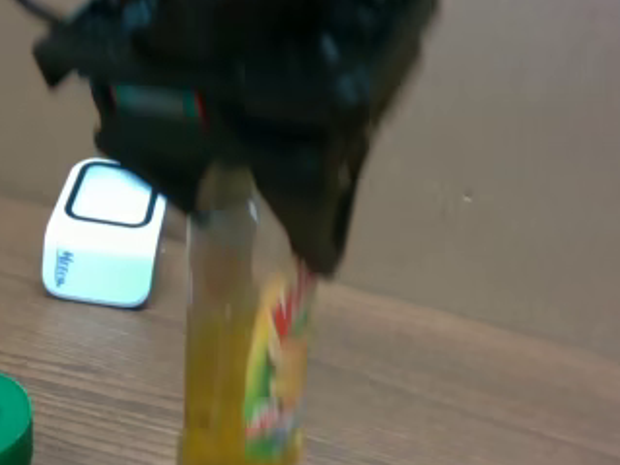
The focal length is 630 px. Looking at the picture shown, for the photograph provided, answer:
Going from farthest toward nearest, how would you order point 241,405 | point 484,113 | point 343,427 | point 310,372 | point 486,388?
point 484,113, point 486,388, point 310,372, point 343,427, point 241,405

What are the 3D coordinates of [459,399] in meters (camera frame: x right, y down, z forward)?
(0.112, 0.127, 0.485)

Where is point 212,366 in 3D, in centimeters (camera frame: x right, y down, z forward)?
(-3.5, 4.9, 22.4)

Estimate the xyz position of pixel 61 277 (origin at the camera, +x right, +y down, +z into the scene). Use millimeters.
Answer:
(-201, 36, 489)

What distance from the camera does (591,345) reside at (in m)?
0.619

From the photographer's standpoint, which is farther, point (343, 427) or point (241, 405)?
point (343, 427)

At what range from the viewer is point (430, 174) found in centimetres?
60.0

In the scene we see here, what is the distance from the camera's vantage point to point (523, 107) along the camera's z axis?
1.869ft

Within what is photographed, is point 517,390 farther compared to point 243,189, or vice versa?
point 517,390

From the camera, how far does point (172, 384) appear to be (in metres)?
0.423

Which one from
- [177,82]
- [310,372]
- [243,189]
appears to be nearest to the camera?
[177,82]

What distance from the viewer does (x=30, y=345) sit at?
0.427 meters

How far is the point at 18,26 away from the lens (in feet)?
2.112

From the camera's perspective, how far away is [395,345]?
0.545 m

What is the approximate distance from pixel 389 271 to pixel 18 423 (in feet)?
1.452

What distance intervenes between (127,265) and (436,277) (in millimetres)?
300

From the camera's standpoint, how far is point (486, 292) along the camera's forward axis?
0.623 metres

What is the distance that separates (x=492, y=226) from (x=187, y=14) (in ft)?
1.639

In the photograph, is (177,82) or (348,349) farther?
(348,349)

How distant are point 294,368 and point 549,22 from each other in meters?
0.432

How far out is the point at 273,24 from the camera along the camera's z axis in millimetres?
152

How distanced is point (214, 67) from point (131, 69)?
0.025 metres

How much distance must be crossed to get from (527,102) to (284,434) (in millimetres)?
422
